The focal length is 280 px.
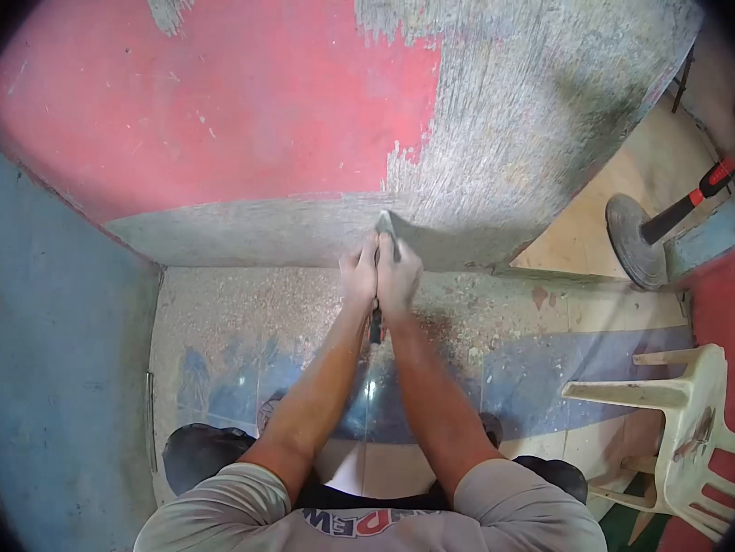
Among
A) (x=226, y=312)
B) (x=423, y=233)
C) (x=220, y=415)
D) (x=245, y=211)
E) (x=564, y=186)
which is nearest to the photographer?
(x=564, y=186)

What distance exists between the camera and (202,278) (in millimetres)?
787

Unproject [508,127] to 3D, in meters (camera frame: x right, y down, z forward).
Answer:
(0.169, -0.180, 0.274)

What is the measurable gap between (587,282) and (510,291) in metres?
0.289

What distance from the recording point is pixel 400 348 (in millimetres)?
425

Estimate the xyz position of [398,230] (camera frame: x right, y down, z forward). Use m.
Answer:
(0.060, -0.086, 0.535)

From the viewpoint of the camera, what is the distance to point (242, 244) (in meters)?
0.639

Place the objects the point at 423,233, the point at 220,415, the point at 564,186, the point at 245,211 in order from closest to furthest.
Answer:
the point at 564,186 < the point at 245,211 < the point at 423,233 < the point at 220,415

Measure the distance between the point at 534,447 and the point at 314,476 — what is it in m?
0.604

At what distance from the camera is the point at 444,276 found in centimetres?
74.0

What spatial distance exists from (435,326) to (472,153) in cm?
47.9

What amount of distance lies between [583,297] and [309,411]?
0.841 meters

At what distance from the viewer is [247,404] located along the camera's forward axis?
2.185ft

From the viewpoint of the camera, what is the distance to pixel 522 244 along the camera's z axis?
1.823 ft

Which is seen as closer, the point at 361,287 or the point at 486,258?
the point at 361,287

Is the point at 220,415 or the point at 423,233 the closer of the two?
the point at 423,233

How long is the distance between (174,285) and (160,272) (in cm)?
8.5

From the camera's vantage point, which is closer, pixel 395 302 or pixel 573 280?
pixel 395 302

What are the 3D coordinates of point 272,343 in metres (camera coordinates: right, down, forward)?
(-0.260, 0.183, 0.721)

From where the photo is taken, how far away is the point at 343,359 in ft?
1.299

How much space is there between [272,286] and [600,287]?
3.375 feet

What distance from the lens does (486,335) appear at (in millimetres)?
697

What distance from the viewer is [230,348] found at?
72.4cm
